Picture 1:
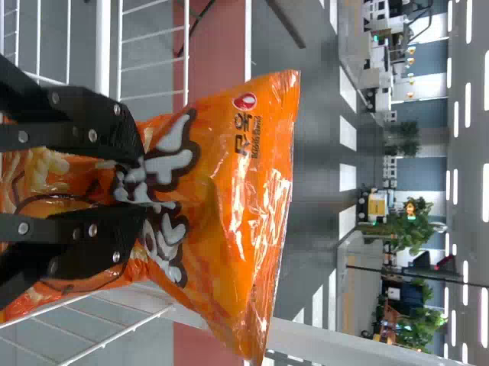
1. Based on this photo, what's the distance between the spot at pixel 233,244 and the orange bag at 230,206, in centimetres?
2 cm
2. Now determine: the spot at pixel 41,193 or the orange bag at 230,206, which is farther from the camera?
the spot at pixel 41,193
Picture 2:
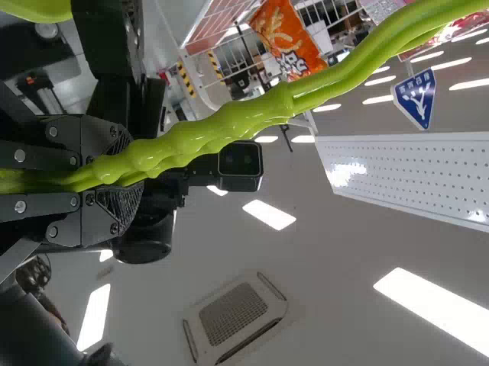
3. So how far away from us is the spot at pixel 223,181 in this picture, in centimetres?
28 cm
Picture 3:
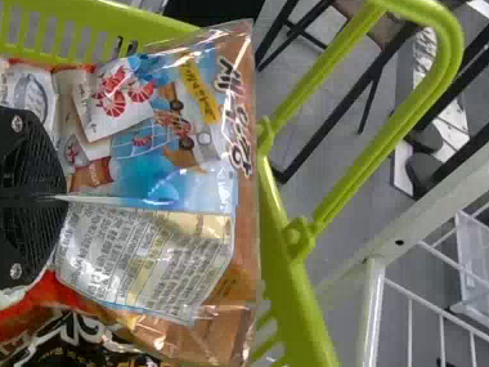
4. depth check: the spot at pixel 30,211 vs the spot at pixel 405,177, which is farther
the spot at pixel 405,177
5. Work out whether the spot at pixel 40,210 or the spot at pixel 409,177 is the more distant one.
the spot at pixel 409,177
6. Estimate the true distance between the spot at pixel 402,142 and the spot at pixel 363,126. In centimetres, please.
22 cm
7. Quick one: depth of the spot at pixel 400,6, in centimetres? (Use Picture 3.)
16 cm
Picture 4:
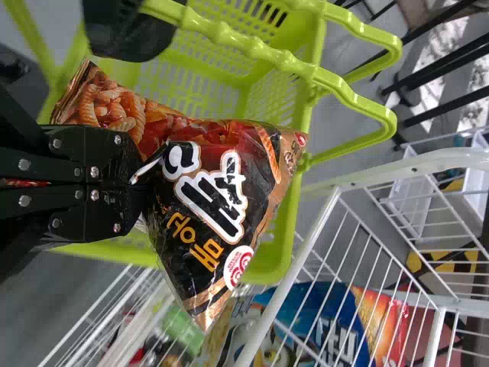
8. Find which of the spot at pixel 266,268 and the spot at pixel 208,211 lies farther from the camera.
the spot at pixel 266,268
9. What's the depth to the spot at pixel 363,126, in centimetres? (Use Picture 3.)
242 cm
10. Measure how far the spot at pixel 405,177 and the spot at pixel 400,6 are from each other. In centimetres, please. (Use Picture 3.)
225 cm
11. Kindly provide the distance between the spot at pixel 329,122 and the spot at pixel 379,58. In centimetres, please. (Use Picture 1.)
314 cm
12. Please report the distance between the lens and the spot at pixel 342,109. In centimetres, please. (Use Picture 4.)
196 cm
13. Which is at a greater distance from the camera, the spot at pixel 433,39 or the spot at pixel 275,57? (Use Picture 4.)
the spot at pixel 433,39
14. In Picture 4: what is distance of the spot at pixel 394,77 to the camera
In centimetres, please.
237 cm
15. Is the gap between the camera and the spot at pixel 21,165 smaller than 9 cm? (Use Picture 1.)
no
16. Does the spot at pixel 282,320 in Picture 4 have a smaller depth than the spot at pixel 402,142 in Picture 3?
yes
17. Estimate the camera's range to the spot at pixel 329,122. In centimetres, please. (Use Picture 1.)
497 cm
